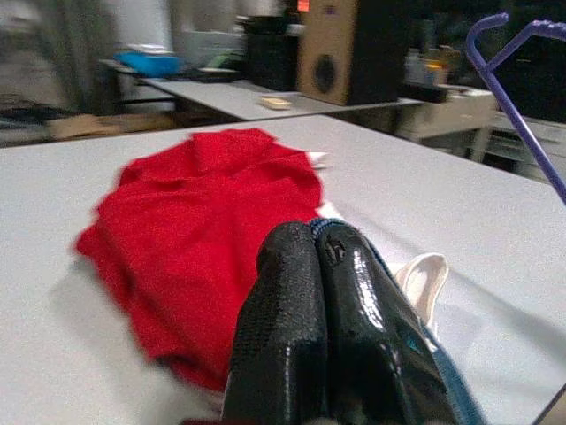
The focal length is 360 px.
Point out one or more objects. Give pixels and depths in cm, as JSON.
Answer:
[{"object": "speaker box", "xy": [340, 49], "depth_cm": 97.5}]

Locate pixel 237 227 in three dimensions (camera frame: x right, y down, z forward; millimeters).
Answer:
(-33, 9, 264)

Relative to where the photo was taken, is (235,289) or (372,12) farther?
(372,12)

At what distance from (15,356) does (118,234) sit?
0.096 meters

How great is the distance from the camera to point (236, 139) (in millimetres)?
416

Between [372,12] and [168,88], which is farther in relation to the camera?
[168,88]

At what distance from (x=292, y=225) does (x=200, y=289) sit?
14.0cm

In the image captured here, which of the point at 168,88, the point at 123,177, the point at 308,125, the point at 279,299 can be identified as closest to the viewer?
the point at 279,299

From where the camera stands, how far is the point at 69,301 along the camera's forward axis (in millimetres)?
274

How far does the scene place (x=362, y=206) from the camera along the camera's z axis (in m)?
0.452

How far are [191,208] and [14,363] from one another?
0.147 m

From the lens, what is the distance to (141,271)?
242 millimetres

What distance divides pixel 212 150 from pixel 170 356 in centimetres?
23.8

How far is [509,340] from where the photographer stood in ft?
0.861

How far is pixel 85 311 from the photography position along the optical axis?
0.265m

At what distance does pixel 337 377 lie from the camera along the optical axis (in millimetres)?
61

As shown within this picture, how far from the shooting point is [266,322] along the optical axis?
60 millimetres

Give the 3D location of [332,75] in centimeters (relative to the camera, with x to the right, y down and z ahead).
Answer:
(14.2, -39.5, 102.2)
